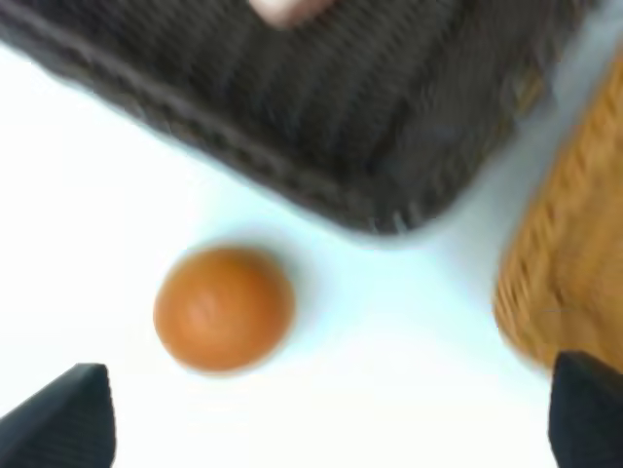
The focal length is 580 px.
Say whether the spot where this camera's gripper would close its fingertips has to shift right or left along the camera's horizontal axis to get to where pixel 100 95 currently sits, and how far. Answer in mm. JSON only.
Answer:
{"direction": "left", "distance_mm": 84}

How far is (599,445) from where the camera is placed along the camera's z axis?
10.0 cm

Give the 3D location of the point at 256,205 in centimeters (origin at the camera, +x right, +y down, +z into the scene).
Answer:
(-3.0, -1.9, 32.1)

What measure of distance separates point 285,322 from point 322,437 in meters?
0.081

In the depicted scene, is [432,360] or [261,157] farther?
[432,360]

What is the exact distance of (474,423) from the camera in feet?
1.049

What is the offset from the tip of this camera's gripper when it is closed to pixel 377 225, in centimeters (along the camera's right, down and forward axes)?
(2.1, -3.6, 10.6)

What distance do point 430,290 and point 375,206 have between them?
10.5cm

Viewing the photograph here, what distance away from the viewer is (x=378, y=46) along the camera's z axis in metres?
0.301

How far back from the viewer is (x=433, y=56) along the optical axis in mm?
302

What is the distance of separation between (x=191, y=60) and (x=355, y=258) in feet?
0.441

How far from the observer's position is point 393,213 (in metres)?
0.225

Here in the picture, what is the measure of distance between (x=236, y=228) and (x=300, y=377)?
0.088 meters

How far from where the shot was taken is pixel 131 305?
1.043ft

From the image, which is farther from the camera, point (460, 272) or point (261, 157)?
point (460, 272)

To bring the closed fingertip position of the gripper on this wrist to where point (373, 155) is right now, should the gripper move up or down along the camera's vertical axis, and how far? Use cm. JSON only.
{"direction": "up", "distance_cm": 7.4}

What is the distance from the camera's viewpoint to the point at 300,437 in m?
0.318

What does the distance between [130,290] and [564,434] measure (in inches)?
9.93

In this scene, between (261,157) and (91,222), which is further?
(91,222)

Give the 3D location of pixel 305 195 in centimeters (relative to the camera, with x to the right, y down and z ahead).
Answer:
(-0.2, -1.7, 22.6)

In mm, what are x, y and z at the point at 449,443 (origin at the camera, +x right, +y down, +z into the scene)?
(75, 110, 319)

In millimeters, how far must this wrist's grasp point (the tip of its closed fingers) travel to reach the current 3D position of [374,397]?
208

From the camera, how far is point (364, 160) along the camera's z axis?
0.990 feet

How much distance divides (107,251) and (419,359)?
17.9 cm

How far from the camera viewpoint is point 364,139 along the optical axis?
30.1 cm
